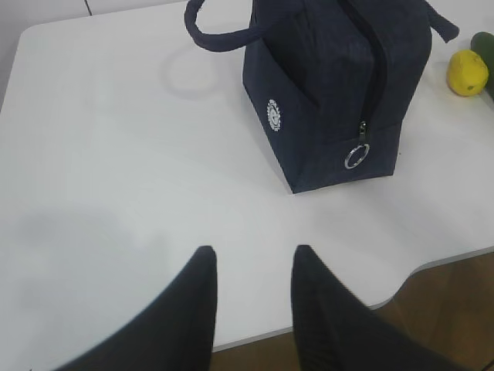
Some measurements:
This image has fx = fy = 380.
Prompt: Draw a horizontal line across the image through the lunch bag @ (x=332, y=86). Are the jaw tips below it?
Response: Yes.

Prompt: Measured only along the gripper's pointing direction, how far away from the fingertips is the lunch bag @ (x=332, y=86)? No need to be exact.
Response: Something like 8 inches.

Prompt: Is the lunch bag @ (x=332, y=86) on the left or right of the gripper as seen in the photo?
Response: The answer is right.

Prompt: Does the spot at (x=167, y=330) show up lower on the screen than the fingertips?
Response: Yes.

